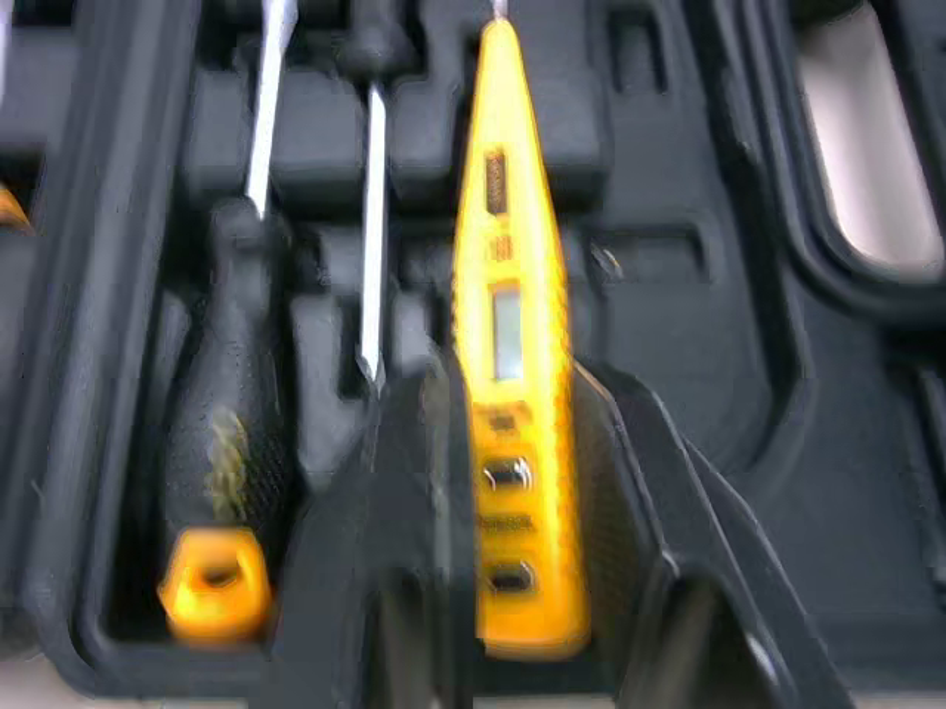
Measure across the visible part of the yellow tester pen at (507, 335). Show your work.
True size: about 1.8 cm
Edge pixels: (455, 339), (568, 331)
Apparent size = sqrt((568 - 455)^2 + (339 - 331)^2) = 113 px
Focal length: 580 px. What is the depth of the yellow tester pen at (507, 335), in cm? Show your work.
Distance = focal length * true size / apparent size = 580 * 1.8 / 113 = 9.2 cm
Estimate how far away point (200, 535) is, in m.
0.085
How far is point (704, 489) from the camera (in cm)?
6.3
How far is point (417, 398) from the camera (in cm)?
7.9
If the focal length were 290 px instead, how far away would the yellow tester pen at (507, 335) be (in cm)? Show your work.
Distance = focal length * true size / apparent size = 290 * 1.8 / 113 = 4.6 cm
